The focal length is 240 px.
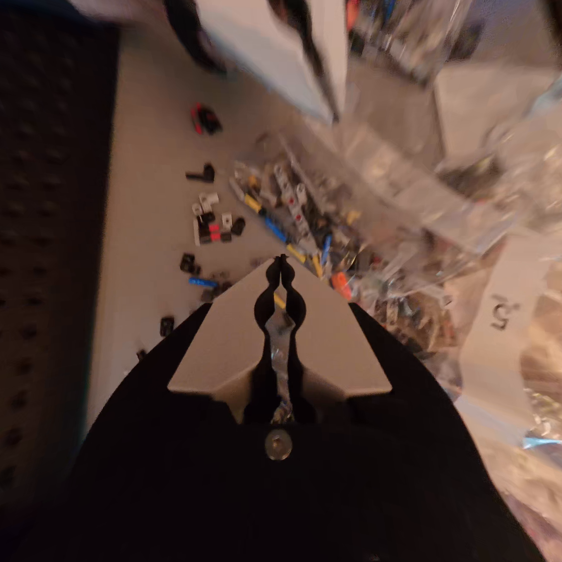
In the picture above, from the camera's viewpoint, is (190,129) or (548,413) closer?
(548,413)

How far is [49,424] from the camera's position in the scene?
154 millimetres

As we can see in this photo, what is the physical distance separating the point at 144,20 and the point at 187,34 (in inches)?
8.22

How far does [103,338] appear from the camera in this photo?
0.184 metres

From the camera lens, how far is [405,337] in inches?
7.41

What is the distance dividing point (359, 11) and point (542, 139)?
22.8 centimetres

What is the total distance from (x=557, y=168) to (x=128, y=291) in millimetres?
393

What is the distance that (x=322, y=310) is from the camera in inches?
3.59

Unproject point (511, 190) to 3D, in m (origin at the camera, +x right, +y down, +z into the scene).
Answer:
(0.213, -0.083, 0.218)

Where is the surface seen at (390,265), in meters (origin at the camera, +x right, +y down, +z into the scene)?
(0.092, -0.013, 0.198)

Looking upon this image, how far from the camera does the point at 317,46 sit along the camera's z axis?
3.52 inches

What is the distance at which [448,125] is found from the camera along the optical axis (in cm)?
24.9

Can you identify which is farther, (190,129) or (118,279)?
(190,129)

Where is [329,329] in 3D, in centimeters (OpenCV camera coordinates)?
(1.7, 1.7, 8.3)

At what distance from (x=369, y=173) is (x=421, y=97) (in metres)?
0.121

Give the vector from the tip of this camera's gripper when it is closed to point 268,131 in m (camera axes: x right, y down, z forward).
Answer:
(-0.013, -0.130, 0.077)

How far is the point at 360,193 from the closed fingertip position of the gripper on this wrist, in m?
0.116

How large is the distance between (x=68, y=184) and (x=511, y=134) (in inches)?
16.36

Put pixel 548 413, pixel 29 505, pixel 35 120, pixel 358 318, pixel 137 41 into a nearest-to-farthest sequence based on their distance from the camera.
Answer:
pixel 358 318, pixel 29 505, pixel 548 413, pixel 35 120, pixel 137 41

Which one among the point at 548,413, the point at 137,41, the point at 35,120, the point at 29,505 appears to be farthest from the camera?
the point at 137,41

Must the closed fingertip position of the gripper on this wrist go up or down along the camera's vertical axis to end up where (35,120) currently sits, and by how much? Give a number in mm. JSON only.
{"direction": "up", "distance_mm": 113}

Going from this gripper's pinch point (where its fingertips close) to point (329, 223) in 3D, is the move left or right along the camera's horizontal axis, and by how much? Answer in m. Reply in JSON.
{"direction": "right", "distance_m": 0.042}

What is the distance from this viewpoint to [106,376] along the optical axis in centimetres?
17.9

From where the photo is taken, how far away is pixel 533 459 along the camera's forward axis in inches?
5.92

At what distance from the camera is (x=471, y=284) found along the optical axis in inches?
7.56

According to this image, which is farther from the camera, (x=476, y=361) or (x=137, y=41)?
(x=137, y=41)

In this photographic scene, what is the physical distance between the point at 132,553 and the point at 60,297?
0.627 ft
